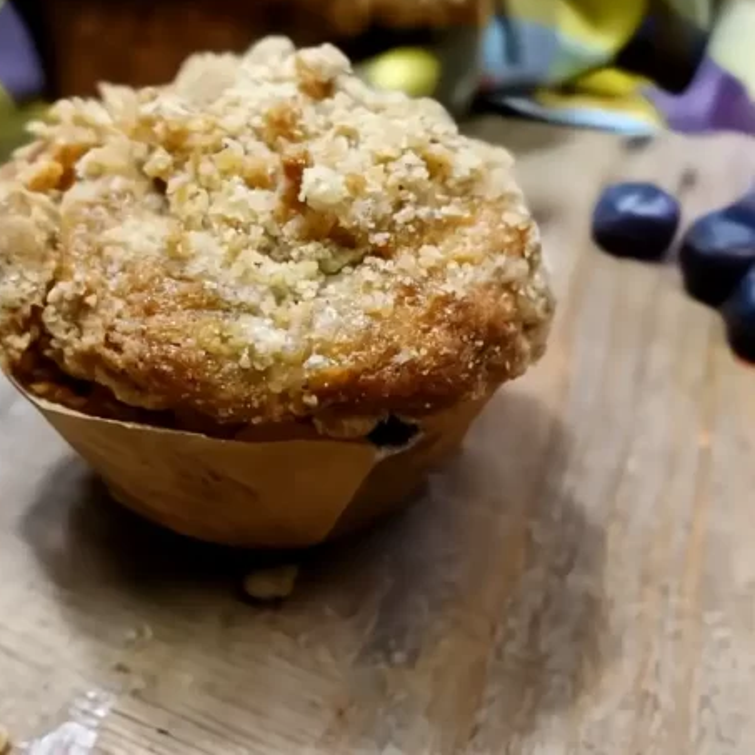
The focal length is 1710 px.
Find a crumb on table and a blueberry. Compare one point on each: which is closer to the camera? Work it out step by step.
Crumb on table: at (270, 584), depth ≈ 22.2 cm
Blueberry: at (635, 220), depth ≈ 30.5 cm
Compare the depths: 22.2 < 30.5
Answer: crumb on table
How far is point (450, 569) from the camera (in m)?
0.229
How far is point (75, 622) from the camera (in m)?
0.217
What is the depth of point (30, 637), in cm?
21.5
